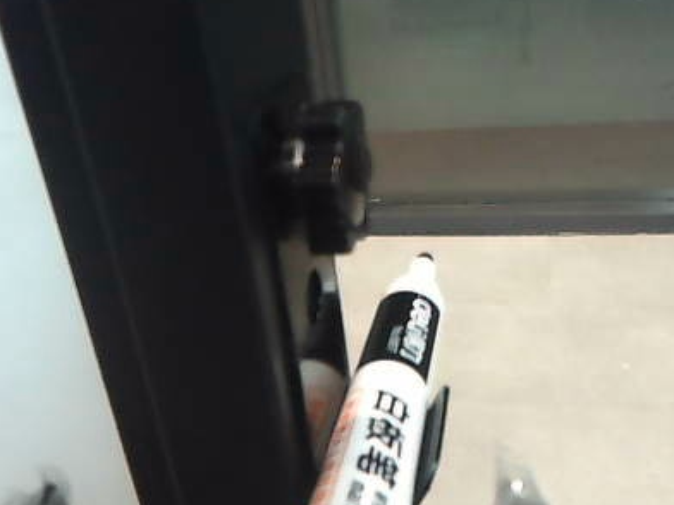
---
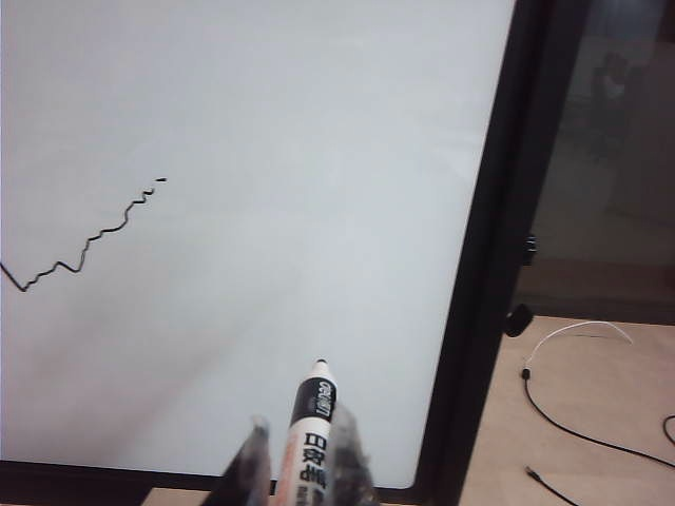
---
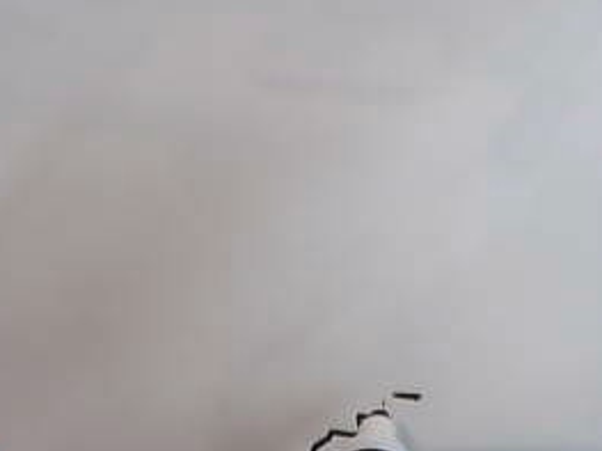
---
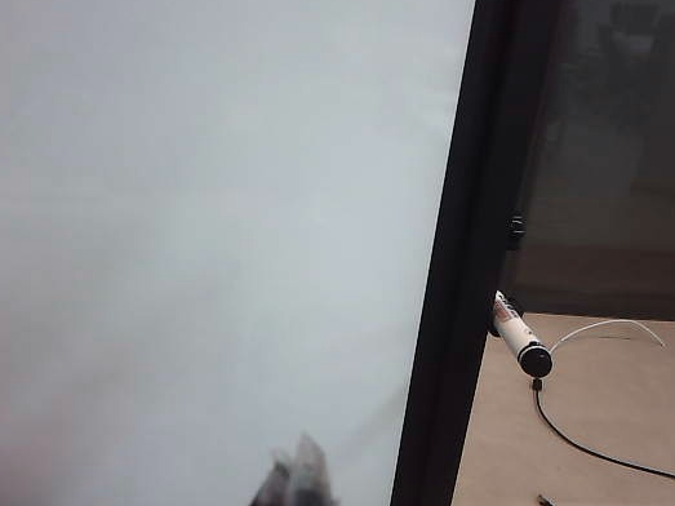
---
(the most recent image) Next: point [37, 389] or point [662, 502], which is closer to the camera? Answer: point [37, 389]
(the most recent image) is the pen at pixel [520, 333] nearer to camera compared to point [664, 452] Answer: yes
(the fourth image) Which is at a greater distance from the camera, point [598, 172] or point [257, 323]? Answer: point [598, 172]
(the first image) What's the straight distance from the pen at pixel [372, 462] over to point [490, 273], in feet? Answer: ~5.3 ft
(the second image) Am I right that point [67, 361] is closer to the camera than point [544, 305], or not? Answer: yes
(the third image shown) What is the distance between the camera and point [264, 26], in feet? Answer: ~0.6 ft
